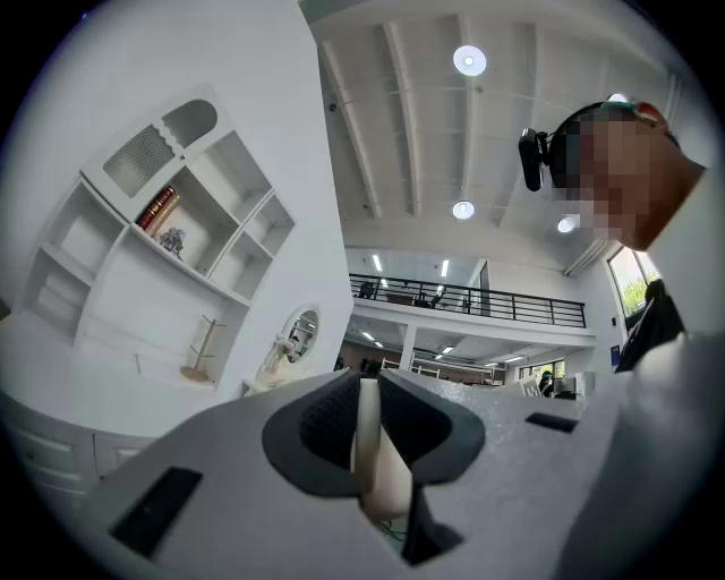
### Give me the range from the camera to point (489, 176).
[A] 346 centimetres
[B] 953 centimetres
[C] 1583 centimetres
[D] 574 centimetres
[A]

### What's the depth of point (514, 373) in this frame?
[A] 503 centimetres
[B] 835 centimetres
[A]

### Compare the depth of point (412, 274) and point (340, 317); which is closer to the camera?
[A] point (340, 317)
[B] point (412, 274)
[A]

